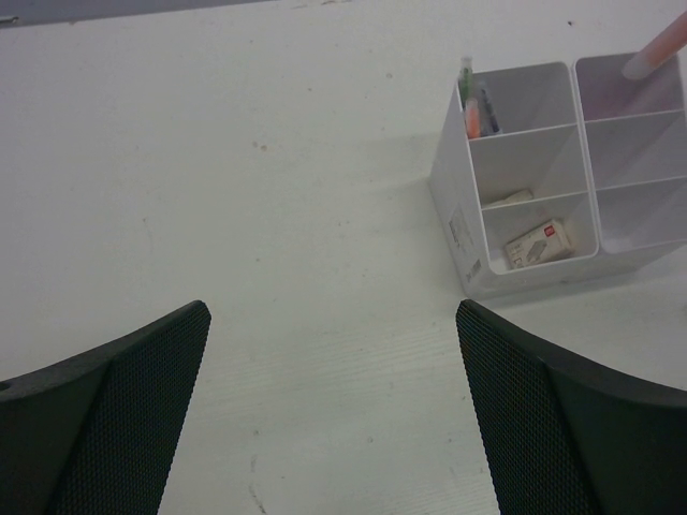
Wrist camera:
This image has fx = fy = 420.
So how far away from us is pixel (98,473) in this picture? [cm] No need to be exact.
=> The depth is 8 cm.
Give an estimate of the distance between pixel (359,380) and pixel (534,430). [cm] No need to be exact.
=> It's about 28 cm.
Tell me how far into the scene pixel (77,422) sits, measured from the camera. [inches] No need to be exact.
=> Its depth is about 3 in.
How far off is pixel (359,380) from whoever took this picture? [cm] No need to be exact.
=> That's 36 cm.
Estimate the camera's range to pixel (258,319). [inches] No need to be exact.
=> Looks like 15 in.
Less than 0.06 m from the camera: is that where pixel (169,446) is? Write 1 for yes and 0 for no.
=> 0
